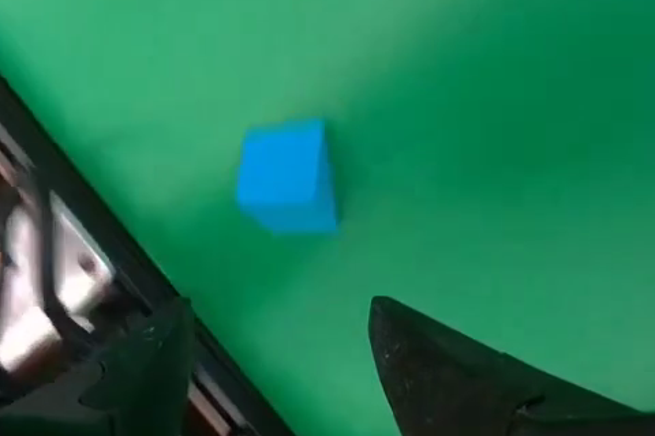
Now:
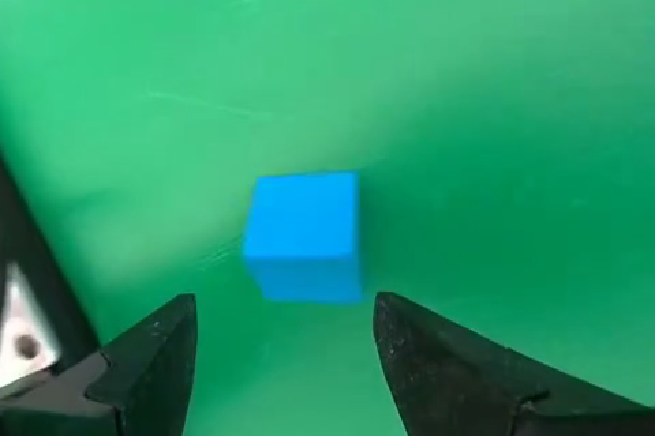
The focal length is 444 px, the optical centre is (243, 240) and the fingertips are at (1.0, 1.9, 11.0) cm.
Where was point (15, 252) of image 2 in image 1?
[56, 186]
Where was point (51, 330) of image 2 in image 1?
[103, 251]
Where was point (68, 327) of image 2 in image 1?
[118, 245]
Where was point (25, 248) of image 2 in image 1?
[64, 180]
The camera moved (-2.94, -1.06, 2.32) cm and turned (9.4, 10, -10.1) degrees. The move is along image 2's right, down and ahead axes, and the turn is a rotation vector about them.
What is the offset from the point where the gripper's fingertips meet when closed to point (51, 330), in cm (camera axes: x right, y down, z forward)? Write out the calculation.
Match in image 1: (103, 251)
Lens distortion: small
With the camera's turn undone = (103, 251) rotated by (-9.4, -10, 10.1) degrees = (3, 294)
Shift in x = 3 − 51 = -48 px
Pixels from centre = 3 − 243 = -240 px
Depth = (focal length × move right − pixels from centre × move ahead) / shift = (444 × (-2.94) − (-240) × 2.32) / (-48) = (-1305.36 − (-556.8)) / (-48) = -748.56 / (-48) = 15.6 cm
Right of the camera = (x − centre x) × depth / focal length = (51 − 243) × 15.6 / 444 = -6.7 cm
Down from the camera = (y − centre y) × depth / focal length = (330 − 240) × 15.6 / 444 = 3.2 cm
From the fingertips = (right, down, depth) − fingertips = (-6.7, 3.2, 15.6) − (1.0, 1.9, 11.0) = (-7.7, 1.3, 4.6) cm
Would the fingertips close on that exact spot? no
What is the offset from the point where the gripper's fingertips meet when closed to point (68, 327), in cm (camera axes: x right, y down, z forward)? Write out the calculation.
Match in image 1: (118, 245)
Lens distortion: small
With the camera's turn undone = (118, 245) rotated by (-9.4, -10, 10.1) degrees = (22, 290)
Shift in x = 22 − 68 = -46 px
Pixels from centre = 22 − 243 = -221 px
Depth = (focal length × move right − pixels from centre × move ahead) / shift = (444 × (-2.94) − (-221) × 2.32) / (-46) = (-1305.36 − (-512.72)) / (-46) = -792.64 / (-46) = 17.2 cm
Right of the camera = (x − centre x) × depth / focal length = (68 − 243) × 17.2 / 444 = -6.8 cm
Down from the camera = (y − centre y) × depth / focal length = (327 − 240) × 17.2 / 444 = 3.4 cm
From the fingertips = (right, down, depth) − fingertips = (-6.8, 3.4, 17.2) − (1.0, 1.9, 11.0) = (-7.8, 1.5, 6.2) cm
Would the fingertips close on that exact spot? no
